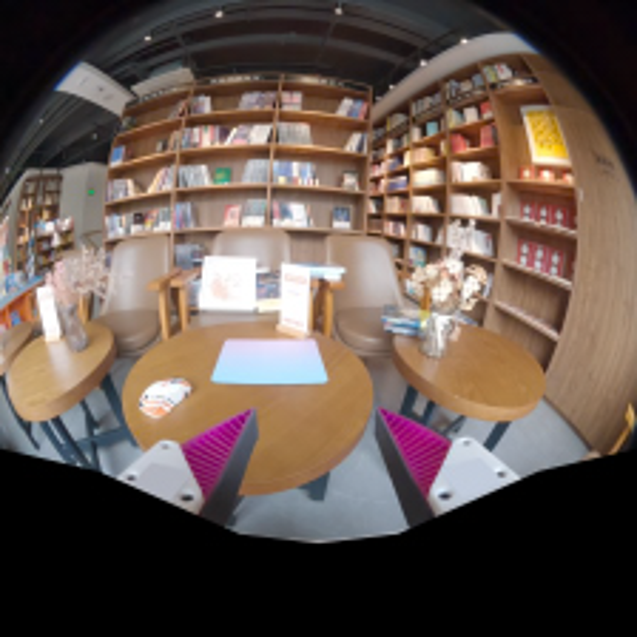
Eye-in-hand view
Input: What's the camera depth reading for the round tabletop at (285, 422)? Tell me briefly.
Output: Depth: 41.5 cm.
Input: How far back from the lens is the blue sheet at (271, 362)? Tell me briefly.
Output: The blue sheet at (271, 362) sits about 59.2 cm away.
Input: For the spot at pixel (282, 109) and the point at (163, 396), whose distance to the camera is larger? Tell me briefly.
Output: The spot at pixel (282, 109) lies farther out.
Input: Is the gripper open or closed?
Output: The gripper is open.
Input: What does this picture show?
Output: It shows a cozy room that looks like a bookshop or reading area, with tall wooden bookshelves, brown chairs and wooden tables holding a pastel blue-and-pink rectangle, dried flowers and other items.
